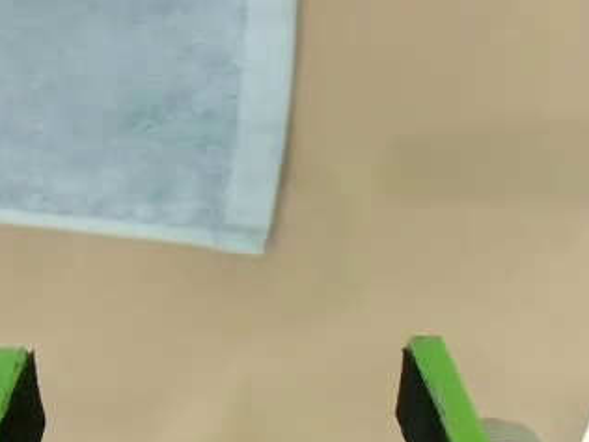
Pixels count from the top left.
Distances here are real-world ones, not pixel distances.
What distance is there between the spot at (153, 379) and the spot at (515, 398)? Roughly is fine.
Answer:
The distance from the spot at (153, 379) to the spot at (515, 398) is 16 centimetres.
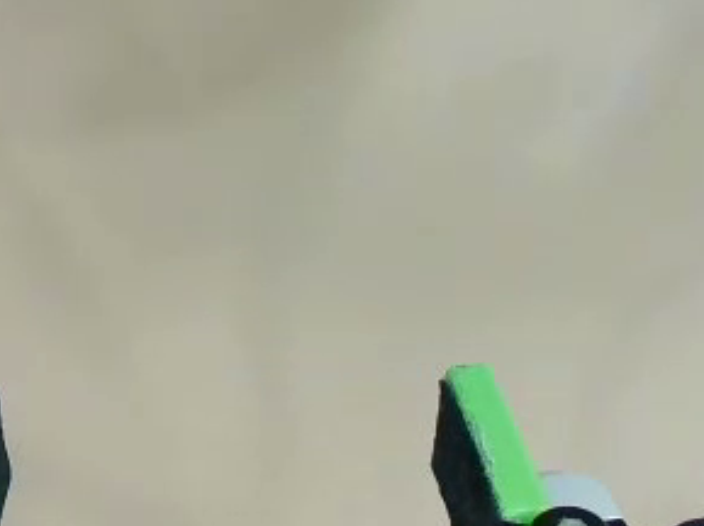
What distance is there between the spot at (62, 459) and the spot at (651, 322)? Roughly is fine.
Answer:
The distance from the spot at (62, 459) to the spot at (651, 322) is 29 centimetres.
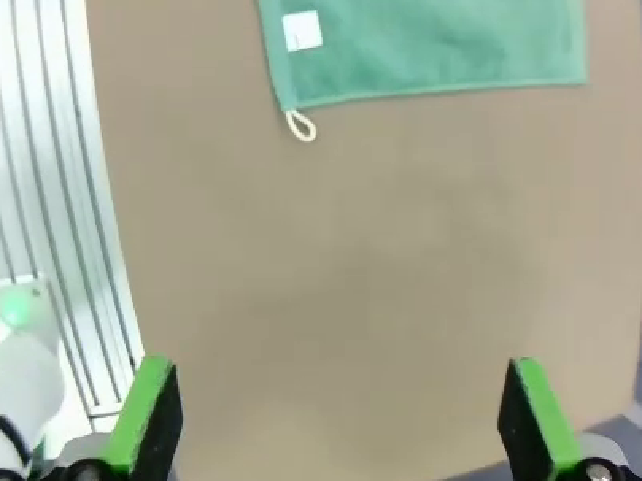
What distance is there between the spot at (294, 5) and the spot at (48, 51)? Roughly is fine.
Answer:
The distance from the spot at (294, 5) to the spot at (48, 51) is 29 centimetres.
